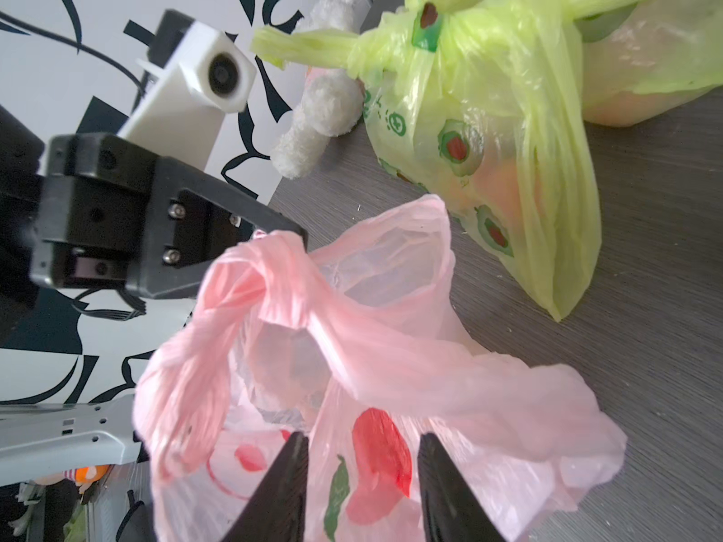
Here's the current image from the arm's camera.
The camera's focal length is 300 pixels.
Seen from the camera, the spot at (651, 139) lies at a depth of 0.27 m.
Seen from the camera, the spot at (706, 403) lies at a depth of 0.20 m.
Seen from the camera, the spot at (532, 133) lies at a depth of 0.19 m.
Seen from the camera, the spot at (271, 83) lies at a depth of 0.61 m.
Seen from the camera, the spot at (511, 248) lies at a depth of 0.27 m.
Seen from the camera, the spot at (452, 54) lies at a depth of 0.18 m.
